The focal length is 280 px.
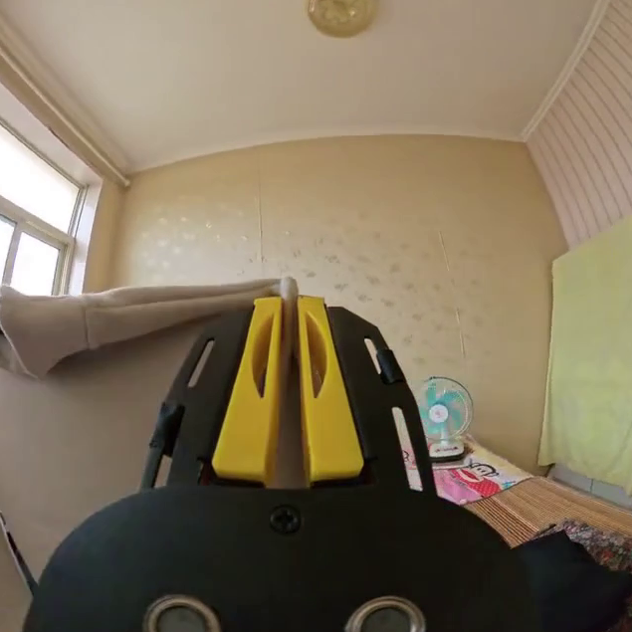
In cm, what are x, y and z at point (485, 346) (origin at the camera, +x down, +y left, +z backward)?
(21.0, -112.1, -169.0)

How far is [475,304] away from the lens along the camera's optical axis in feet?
5.719

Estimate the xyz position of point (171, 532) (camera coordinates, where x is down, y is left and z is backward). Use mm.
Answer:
(42, 26, -40)

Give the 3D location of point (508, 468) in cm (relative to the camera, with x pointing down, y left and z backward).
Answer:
(74.4, -96.2, -110.2)

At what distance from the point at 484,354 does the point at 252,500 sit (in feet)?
6.546

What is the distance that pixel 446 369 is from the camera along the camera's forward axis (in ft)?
5.573

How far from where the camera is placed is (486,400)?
163.3 centimetres

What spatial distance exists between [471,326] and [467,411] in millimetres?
589

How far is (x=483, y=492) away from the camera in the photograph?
987mm

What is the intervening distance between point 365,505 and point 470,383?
193.6 cm

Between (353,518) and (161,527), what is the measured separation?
0.038 m

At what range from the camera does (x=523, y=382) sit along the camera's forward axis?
5.299 ft

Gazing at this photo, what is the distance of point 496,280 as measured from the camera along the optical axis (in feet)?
5.739

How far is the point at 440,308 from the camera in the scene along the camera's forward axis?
1764mm

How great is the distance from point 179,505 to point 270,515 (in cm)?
1.8

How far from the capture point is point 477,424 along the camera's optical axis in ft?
5.284

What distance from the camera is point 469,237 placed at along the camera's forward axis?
5.971 ft
